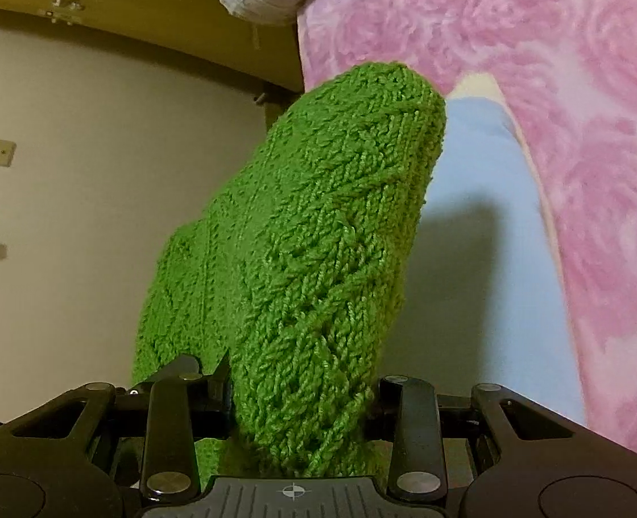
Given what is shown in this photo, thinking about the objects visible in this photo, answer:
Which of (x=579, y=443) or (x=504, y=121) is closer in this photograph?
(x=579, y=443)

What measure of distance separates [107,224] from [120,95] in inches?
18.63

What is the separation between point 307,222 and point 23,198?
45.95 inches

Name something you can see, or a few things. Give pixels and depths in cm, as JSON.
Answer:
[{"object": "blue garment", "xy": [482, 206], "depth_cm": 26.1}, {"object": "pink rose-patterned blanket", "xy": [607, 64], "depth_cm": 25.8}]

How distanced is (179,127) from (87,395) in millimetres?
1406

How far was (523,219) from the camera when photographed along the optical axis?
0.796 feet

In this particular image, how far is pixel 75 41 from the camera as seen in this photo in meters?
1.161

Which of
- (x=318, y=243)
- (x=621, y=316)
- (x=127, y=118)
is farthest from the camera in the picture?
(x=127, y=118)

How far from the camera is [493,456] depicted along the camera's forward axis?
0.219 feet

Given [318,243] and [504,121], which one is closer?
[318,243]

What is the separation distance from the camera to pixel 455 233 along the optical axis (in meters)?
0.269

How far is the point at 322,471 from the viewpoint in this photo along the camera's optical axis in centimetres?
8.5

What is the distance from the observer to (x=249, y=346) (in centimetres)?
9.6

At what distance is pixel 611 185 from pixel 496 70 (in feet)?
0.527

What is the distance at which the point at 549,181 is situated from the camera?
29.7cm

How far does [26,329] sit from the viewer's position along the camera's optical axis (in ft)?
2.842

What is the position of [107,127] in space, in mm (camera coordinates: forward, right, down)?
(1163, -657, -414)

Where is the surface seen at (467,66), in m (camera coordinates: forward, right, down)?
(0.376, 0.151, -0.192)
